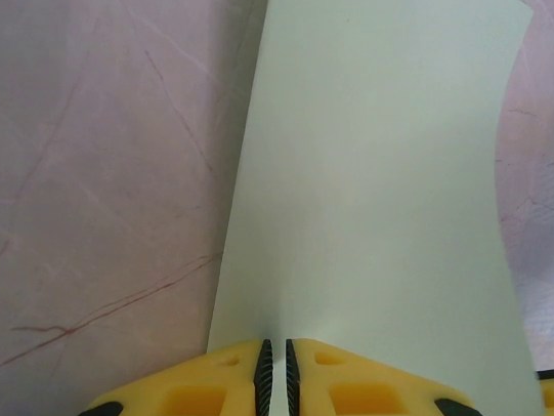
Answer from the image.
<question>So how far away from us is the point at (62, 183) in this picture? Answer in a sentence.</question>
<answer>It's about 56 mm away.</answer>
<question>How far off is the point at (62, 183) from the point at (292, 137)? Tell me briefly.</question>
<answer>Just about 40 mm.</answer>
<question>Depth reading at the point at (262, 91)? Tell me briefly.</question>
<answer>About 70 mm from the camera.</answer>
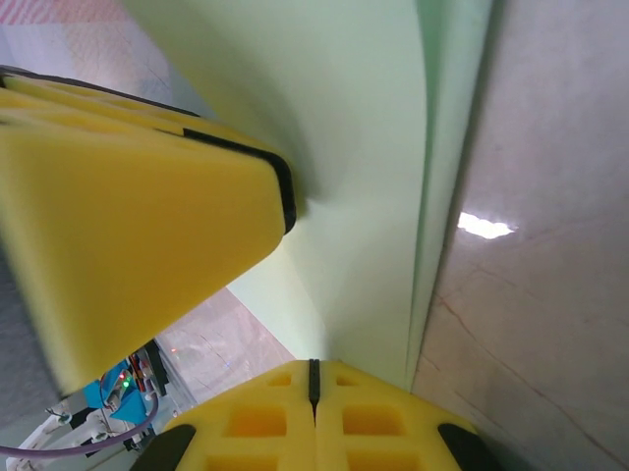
<question>So how far away from us is the point at (344, 169) in this picture? Answer in a sentence.</question>
<answer>It's about 65 mm away.</answer>
<question>How far off is the point at (344, 169) from the point at (228, 408)? Tell me briefly.</question>
<answer>Just about 47 mm.</answer>
<question>Depth reading at the point at (410, 287)? Tell me briefly.</question>
<answer>About 63 mm from the camera.</answer>
